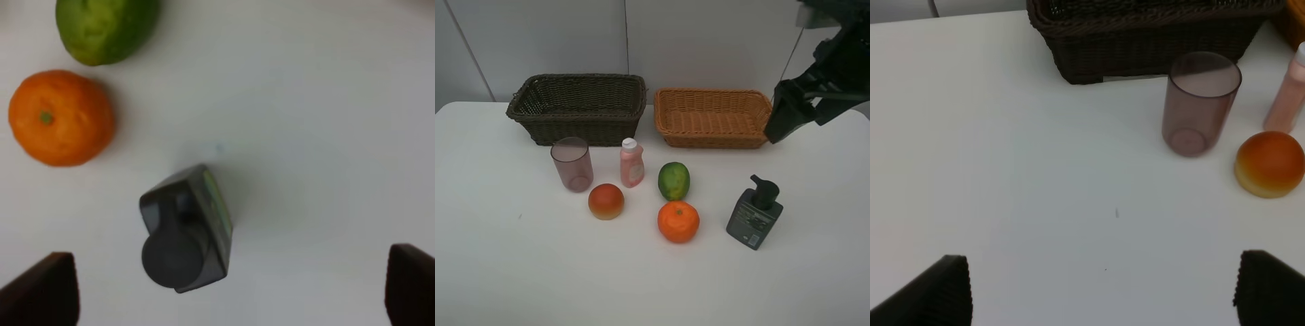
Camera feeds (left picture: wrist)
- nearer the camera, the green round fruit @ 105,27 or point 237,309: the green round fruit @ 105,27
- nearer the camera, point 220,228 or point 55,175: point 220,228
- nearer the camera, point 175,197 or point 34,13: point 175,197
- sensor-to-point 64,41 distance: 11 inches
- depth reading for point 400,205: 12 inches
- Euclidean distance the green round fruit @ 105,27 to point 400,205: 10 inches
- d(point 175,197, point 55,175): 6 inches
